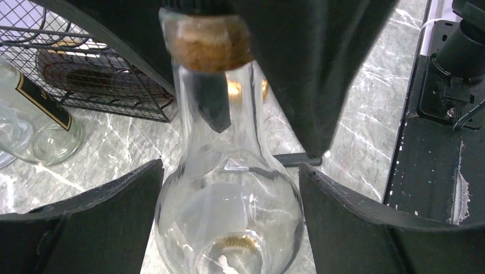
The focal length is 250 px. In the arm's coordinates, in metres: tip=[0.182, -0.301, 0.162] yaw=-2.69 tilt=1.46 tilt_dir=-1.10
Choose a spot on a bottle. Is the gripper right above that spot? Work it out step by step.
Bottle: pixel (41, 131)
Spot straight below the gripper: (249, 226)
Gap right in the picture ~ -0.244 m
Gap up in the picture ~ 0.096 m
Picture right, in the arm's axes = (cos(yaw), sin(yaw)) = (cos(-2.69), sin(-2.69)) = (-0.900, -0.436)
Picture up, in the arm's axes = (-sin(yaw), cos(yaw)) = (0.436, -0.900)
Move = gap right * picture right + gap up * picture up = -0.244 * (-0.900, -0.436) + 0.096 * (0.436, -0.900) = (0.261, 0.020) m
Goal = tip + move = (0.182, -0.301) + (0.261, 0.020) = (0.443, -0.281) m
Distance to move = sqrt(0.261**2 + 0.020**2) = 0.262 m
Lined up (within 0.02 m)? 0.262 >= 0.02, so no
